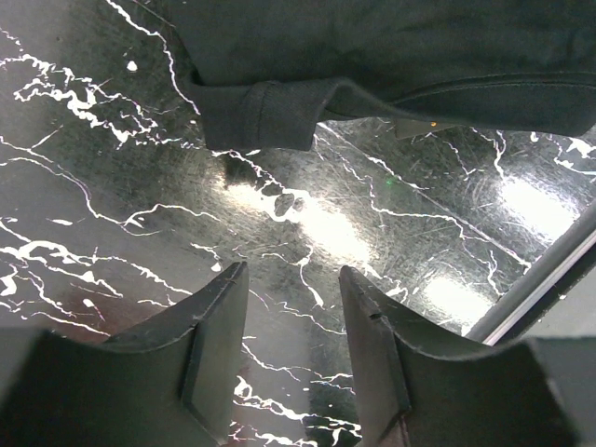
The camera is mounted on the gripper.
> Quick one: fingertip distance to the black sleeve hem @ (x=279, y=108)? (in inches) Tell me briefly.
Roughly 2.8 inches.
